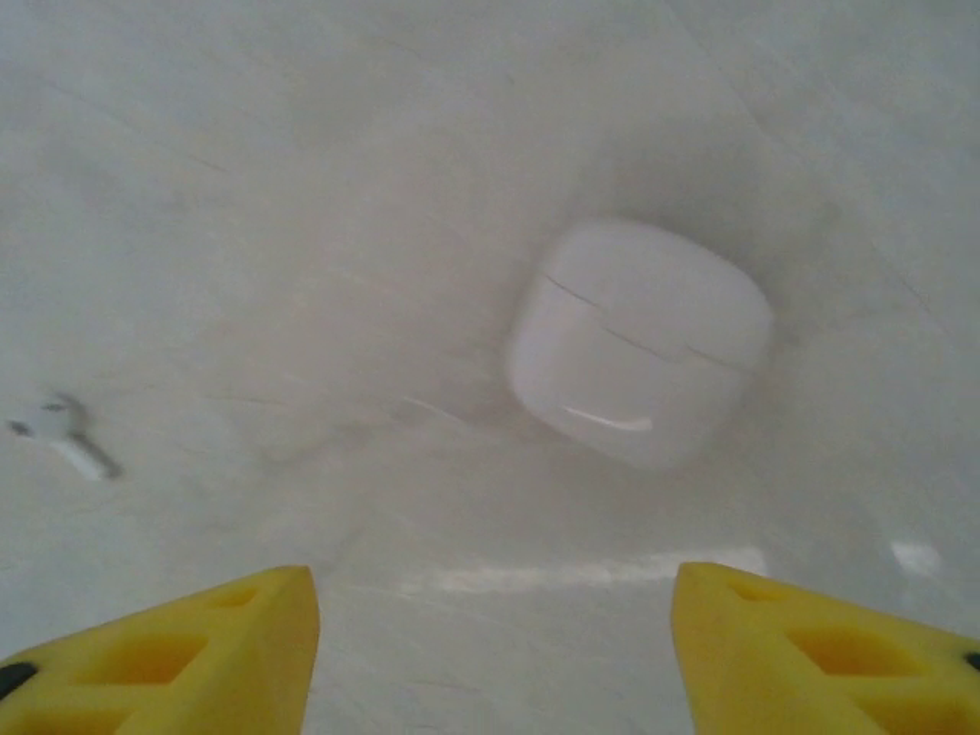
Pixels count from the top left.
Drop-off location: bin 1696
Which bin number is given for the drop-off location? The drop-off location is bin 1696.
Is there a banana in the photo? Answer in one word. No
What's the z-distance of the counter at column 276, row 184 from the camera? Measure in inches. It's 5.8in away.
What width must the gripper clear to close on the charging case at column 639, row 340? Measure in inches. Approximately 1.8in.
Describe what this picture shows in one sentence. A white earbud and a rounded white case lie on a pale, marble-like surface, with two yellow gripper fingers at the bottom of the view.
